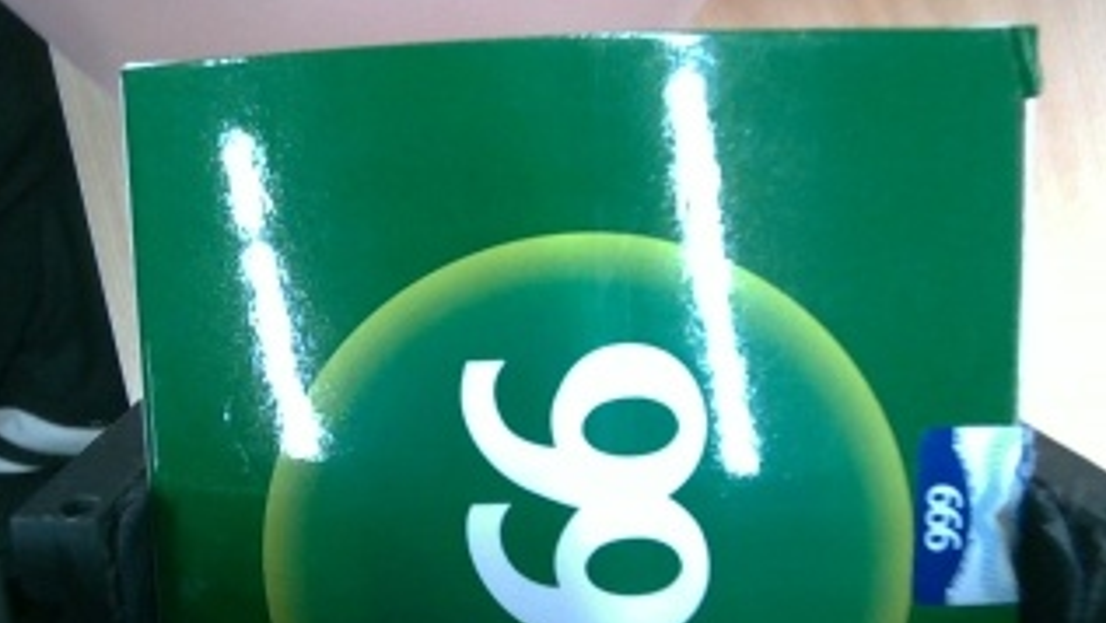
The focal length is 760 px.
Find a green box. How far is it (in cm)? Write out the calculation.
Location: (579, 285)
Endpoints: (149, 410), (1013, 398)
Apparent span = √((1013 − 149)² + (410 − 398)²) = 864 px
Physical span ≈ 7.7 cm
Depth = focal length × physical span / apparent span = 760 × 7.7 / 864 = 6.8 cm
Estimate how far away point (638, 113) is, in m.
0.063
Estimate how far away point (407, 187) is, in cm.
6.5
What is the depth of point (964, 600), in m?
0.069
